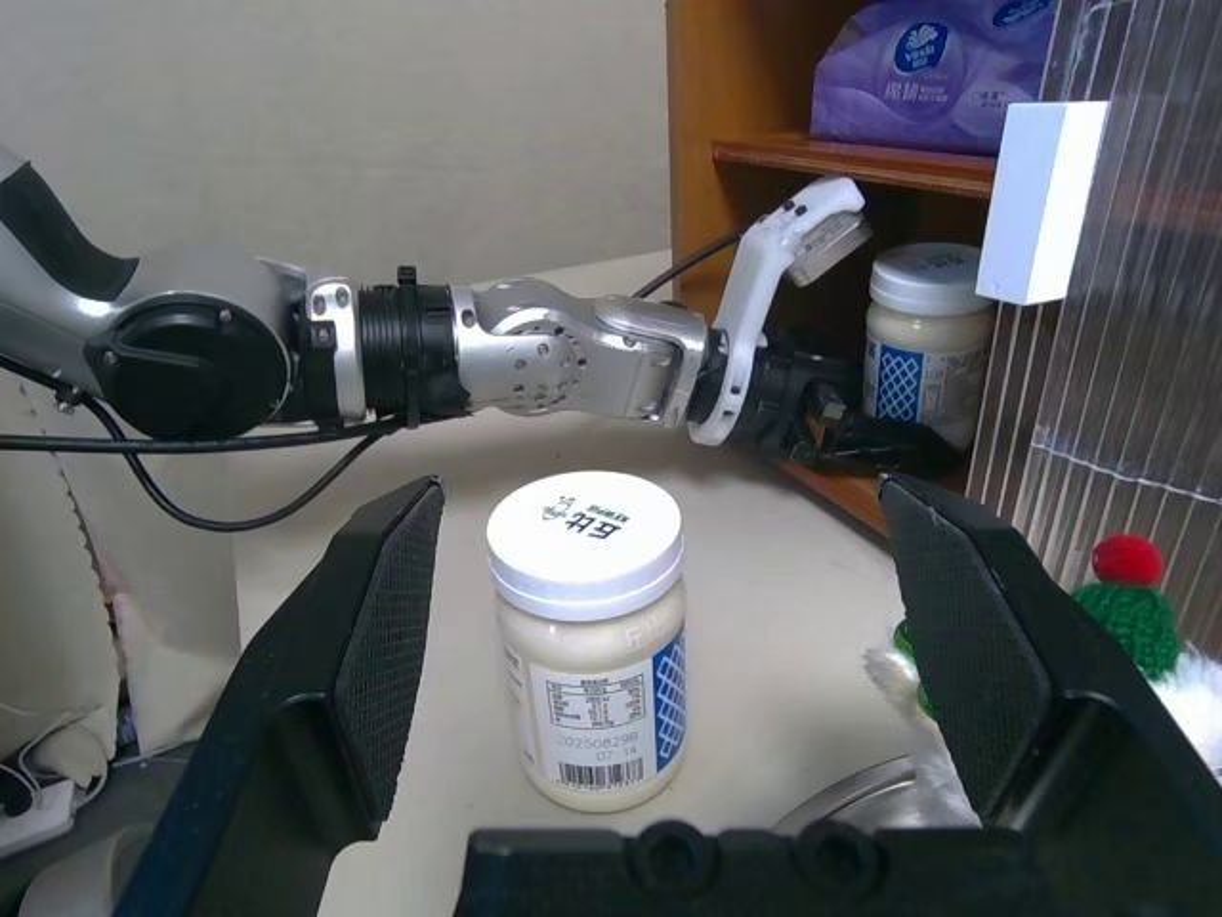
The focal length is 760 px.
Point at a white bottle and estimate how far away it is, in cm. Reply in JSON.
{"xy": [587, 543], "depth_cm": 20.0}
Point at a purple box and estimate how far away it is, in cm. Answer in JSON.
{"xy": [923, 75], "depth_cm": 28.6}
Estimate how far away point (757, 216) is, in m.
0.383
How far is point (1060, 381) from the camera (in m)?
0.224
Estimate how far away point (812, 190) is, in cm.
32.3
